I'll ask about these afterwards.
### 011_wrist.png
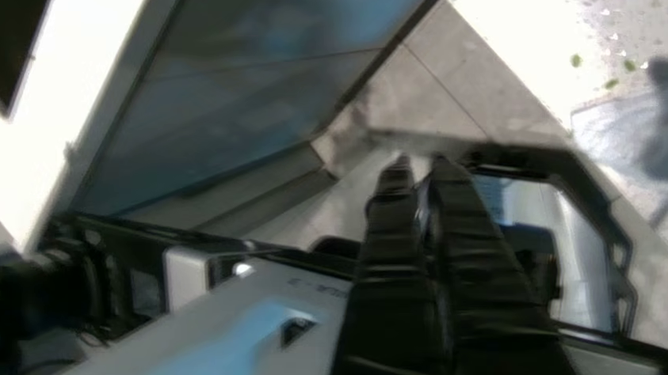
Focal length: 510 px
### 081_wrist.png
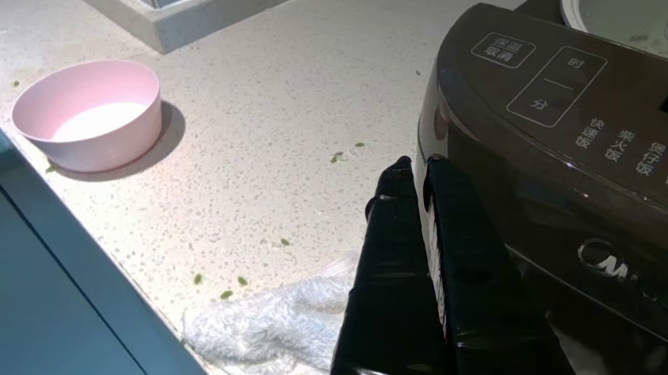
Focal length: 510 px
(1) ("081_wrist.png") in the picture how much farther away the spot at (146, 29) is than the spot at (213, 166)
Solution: Behind the spot at (213, 166), at a greater camera distance, sits the spot at (146, 29), by 13 cm.
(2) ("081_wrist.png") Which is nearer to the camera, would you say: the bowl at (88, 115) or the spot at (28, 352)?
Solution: Of the bowl at (88, 115) and the spot at (28, 352), the shallower in depth is the bowl at (88, 115).
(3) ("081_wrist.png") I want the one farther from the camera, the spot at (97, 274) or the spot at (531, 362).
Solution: Seen from the camera, of the spot at (97, 274) and the spot at (531, 362) the further one is the spot at (97, 274).
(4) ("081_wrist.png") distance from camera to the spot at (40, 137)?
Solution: The spot at (40, 137) lies at roughly 47 cm from the camera.
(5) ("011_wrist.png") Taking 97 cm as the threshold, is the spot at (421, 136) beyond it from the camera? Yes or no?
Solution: Yes.
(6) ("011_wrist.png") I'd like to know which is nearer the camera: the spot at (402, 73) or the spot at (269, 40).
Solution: From the camera's viewpoint, the closer of the spot at (402, 73) and the spot at (269, 40) is the spot at (269, 40).
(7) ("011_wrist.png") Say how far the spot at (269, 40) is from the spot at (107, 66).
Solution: The direct distance between the spot at (269, 40) and the spot at (107, 66) works out to 27 cm.
